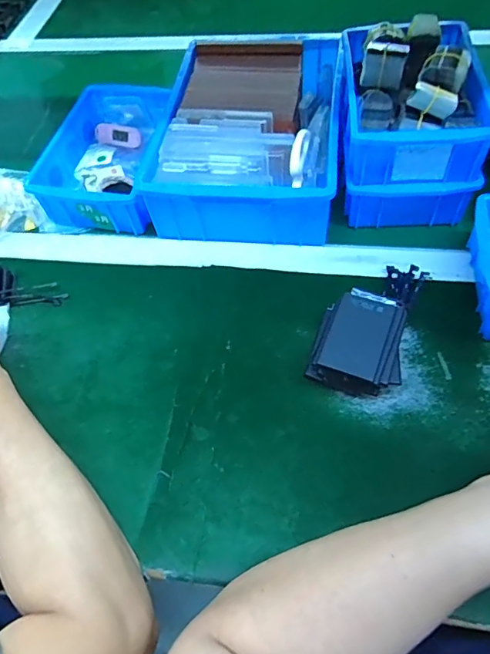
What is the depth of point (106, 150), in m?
0.545
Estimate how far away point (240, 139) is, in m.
0.516
